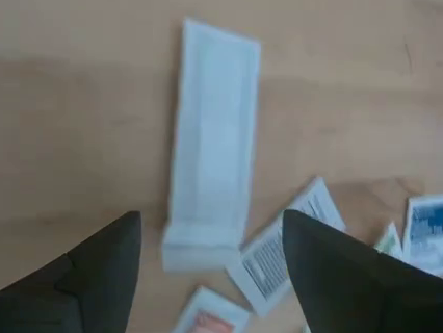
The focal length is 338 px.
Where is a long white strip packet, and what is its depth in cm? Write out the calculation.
Pixel: (212, 154)
Edges: (201, 270), (224, 30)
Size in the image = √((224 - 201)² + (270 - 30)²) = 241 px
Actual size ≈ 8.8 cm
Depth = focal length × actual size / size in the image = 338 × 8.8 / 241 = 12.3 cm
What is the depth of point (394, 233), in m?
0.176
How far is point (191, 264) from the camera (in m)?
0.125
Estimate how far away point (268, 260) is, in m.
0.142
